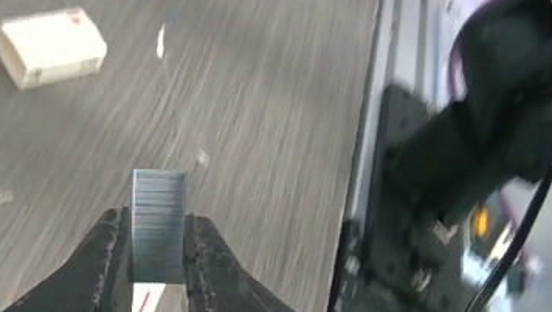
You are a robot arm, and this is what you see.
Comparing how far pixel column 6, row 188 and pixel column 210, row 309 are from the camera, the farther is pixel column 6, row 188.
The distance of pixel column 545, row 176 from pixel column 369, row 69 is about 18.6 centimetres.
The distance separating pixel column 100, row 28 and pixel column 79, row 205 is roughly 13.1 centimetres.
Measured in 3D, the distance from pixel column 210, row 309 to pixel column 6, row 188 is 23.8 centimetres.
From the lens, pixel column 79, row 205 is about 31.6 centimetres away.
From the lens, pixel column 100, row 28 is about 39.8 centimetres away.
